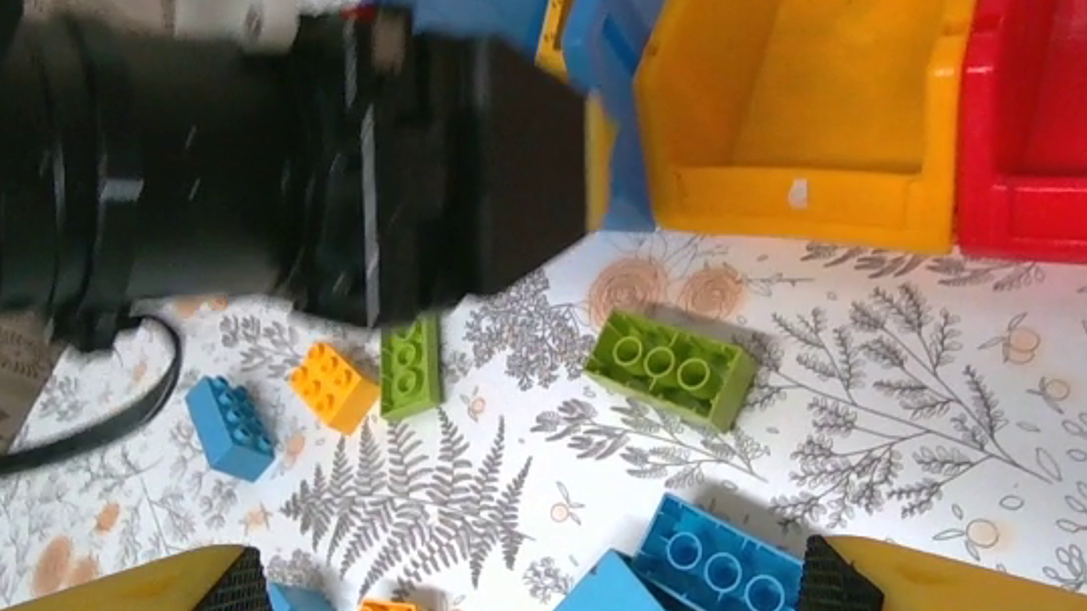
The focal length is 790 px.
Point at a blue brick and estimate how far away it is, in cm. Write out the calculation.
Pixel: (228, 428)
Endpoints: (204, 380), (253, 479)
Apparent size = √((253 - 204)² + (479 - 380)²) = 110 px
True size ≈ 6.6 cm
Depth = focal length × true size / apparent size = 790 × 6.6 / 110 = 47.4 cm
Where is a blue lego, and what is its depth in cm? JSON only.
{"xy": [741, 581], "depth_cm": 26.8}
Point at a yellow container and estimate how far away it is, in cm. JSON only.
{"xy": [797, 77], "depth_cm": 37.4}
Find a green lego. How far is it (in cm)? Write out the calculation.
Pixel: (690, 374)
Endpoints: (600, 336), (744, 397)
Apparent size = √((744 - 600)² + (397 - 336)²) = 156 px
True size ≈ 6.7 cm
Depth = focal length × true size / apparent size = 790 × 6.7 / 156 = 33.9 cm
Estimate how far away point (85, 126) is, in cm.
13.1
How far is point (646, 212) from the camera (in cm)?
34.2
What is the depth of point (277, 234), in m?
0.157
